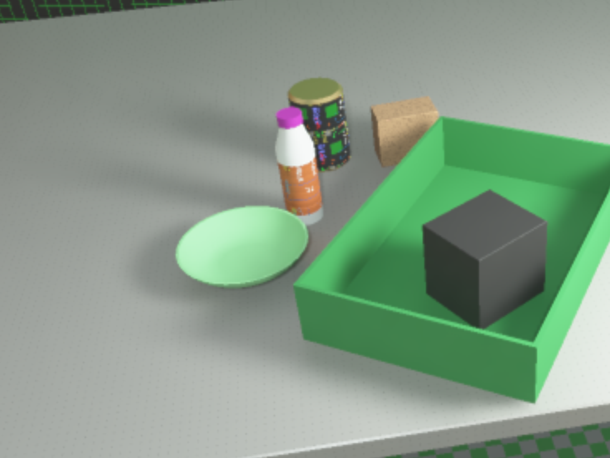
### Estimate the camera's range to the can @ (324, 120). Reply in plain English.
The can @ (324, 120) sits 115.6 cm from the camera.

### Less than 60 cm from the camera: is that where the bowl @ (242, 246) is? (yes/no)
No.

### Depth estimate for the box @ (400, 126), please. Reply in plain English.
The camera is separated from the box @ (400, 126) by 116.5 cm.

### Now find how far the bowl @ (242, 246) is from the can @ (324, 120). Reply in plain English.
The distance from the can @ (324, 120) to the bowl @ (242, 246) is 20.8 cm.

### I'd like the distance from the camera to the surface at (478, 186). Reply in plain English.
Looking through the camera, the surface at (478, 186) is about 112.1 cm away.

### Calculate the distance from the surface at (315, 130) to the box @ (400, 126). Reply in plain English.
The straight-line distance between the surface at (315, 130) and the box @ (400, 126) is 11.3 cm.

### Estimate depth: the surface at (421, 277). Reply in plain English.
From the viewpoint of this photo, the surface at (421, 277) is 98.2 cm away.

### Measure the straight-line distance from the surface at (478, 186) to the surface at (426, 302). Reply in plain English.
Between the surface at (478, 186) and the surface at (426, 302), the distance is 24.3 cm.

